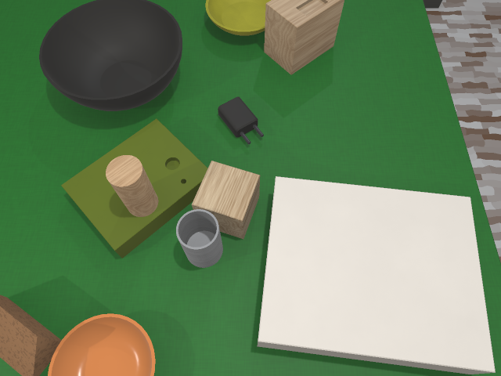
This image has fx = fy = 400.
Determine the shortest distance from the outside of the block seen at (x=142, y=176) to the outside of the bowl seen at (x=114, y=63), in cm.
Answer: 2
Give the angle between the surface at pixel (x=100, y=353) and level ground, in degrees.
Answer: 0
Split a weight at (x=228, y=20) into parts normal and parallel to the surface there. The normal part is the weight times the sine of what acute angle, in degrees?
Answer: 90
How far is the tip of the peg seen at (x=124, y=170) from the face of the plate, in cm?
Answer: 7
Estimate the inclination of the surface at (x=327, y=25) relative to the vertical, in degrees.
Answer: 0
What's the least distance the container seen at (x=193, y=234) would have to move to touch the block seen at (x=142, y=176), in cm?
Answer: 3
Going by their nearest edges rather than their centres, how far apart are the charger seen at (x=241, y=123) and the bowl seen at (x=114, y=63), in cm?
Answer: 7
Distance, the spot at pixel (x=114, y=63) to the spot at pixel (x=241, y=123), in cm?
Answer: 21
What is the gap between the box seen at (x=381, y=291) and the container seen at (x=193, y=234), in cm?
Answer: 5
